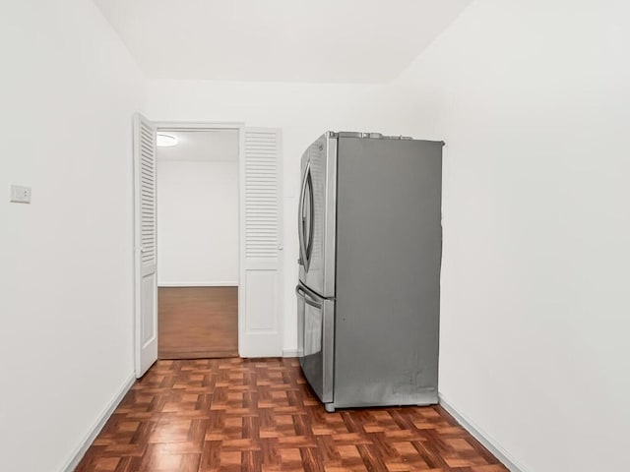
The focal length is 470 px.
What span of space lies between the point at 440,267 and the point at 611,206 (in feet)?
4.84

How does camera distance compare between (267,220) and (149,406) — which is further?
(267,220)

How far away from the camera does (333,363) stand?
294cm

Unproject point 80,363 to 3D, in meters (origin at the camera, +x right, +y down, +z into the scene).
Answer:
(-1.20, 0.65, 2.39)

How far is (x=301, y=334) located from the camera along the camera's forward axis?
371cm

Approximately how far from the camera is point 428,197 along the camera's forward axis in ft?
9.93

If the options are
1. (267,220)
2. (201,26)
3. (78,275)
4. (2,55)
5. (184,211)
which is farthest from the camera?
(184,211)

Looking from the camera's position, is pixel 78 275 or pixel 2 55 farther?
pixel 78 275

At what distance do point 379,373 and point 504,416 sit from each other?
0.86m

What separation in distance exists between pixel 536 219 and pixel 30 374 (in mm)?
2187

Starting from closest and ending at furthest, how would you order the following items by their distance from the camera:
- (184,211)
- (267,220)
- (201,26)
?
(201,26), (267,220), (184,211)

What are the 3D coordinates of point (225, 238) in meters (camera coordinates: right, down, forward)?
(-1.75, 0.05, 9.16)

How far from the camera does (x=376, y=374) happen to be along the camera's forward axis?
2977 mm

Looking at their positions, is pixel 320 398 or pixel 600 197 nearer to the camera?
pixel 600 197

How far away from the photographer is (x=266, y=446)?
8.02 ft

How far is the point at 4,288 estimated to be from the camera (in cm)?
164

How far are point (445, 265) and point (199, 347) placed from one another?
2563 millimetres

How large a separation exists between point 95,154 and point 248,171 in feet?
5.25

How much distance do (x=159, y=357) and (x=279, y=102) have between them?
8.18ft

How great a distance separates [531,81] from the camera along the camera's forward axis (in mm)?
2090

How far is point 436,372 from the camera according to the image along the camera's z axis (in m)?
3.07

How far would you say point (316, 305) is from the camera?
10.1ft

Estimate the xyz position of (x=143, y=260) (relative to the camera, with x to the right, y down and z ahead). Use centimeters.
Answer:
(-134, 19, 363)
